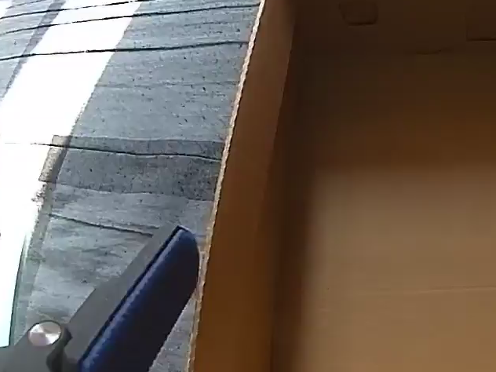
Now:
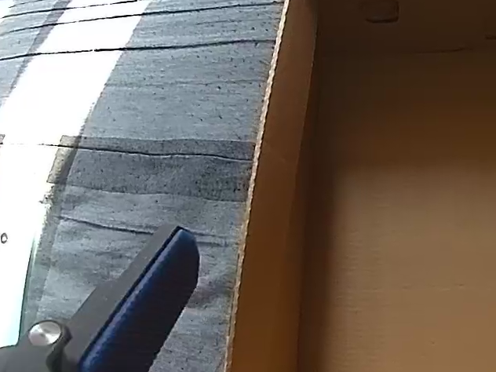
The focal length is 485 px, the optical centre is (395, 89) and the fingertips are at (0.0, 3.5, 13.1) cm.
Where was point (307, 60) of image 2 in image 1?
[282, 63]
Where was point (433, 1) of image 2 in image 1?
[413, 2]
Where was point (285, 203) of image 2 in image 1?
[254, 204]
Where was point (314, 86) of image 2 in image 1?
[290, 89]
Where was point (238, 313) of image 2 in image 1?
[203, 311]
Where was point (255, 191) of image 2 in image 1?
[222, 193]
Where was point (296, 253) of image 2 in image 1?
[269, 254]
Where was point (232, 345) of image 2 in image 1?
[196, 342]
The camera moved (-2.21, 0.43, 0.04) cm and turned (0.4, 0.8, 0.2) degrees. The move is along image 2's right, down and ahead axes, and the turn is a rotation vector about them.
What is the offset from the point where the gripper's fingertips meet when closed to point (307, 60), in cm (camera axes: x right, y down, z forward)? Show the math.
Match in image 1: (282, 63)
Lens distortion: small
Without the rotation = (282, 63) rotated by (-0.4, -0.8, -0.2) degrees = (275, 67)
Parallax in x = 275 − 307 = -32 px
Pixels from centre = 275 − 395 = -120 px
Depth = (focal length × move right − pixels from centre × move ahead) / parallax = (485 × (-2.21) − (-120) × 0.04) / (-32) = (-1071.85 − (-4.8)) / (-32) = -1067.05 / (-32) = 33.3 cm
Right of the camera = (x − centre x) × depth / focal length = (307 − 395) × 33.3 / 485 = -6.0 cm
Down from the camera = (y − centre y) × depth / focal length = (60 − 89) × 33.3 / 485 = -2.0 cm
From the fingertips = (right, down, depth) − fingertips = (-6.0, -2.0, 33.3) − (0.0, 3.5, 13.1) = (-6.0, -5.5, 20.2) cm
Between the fingers? no
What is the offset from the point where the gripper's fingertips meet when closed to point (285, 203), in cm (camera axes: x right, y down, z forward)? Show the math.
Match in image 1: (254, 204)
Lens distortion: too large to triangulate
Depth by eye ≈ 28.9 cm
Right of the camera ≈ -6.8 cm
Down from the camera ≈ 7.0 cm
From the fingertips = (right, down, depth) − fingertips = (-6.8, 7.0, 28.9) − (0.0, 3.5, 13.1) = (-6.8, 3.5, 15.8) cm
Between the fingers? no
